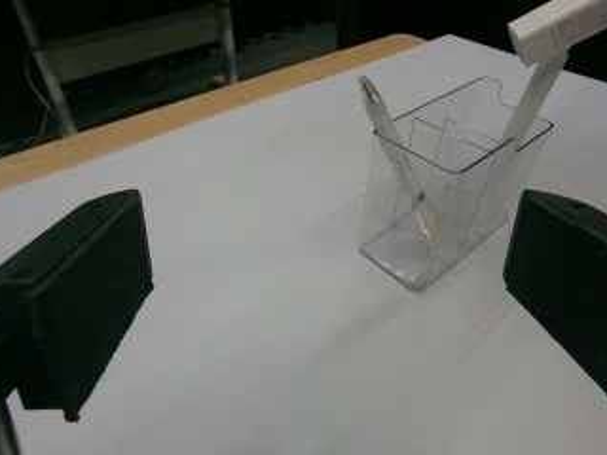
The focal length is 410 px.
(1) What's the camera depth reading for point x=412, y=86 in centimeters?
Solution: Approximately 53.9 cm.
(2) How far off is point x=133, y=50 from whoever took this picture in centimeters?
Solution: Point x=133, y=50 sits about 166.6 cm away.
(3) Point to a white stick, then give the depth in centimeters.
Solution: x=530, y=101, 24.6 cm
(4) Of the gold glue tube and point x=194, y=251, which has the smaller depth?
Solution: The camera can't see the gold glue tube from here.
